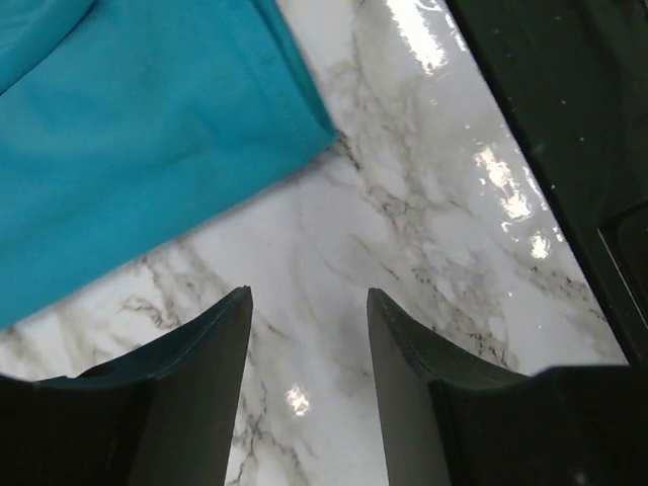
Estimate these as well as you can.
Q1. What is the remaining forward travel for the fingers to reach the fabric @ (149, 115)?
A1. around 0.089 metres

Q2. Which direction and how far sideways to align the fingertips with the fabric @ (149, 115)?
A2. left 0.079 metres

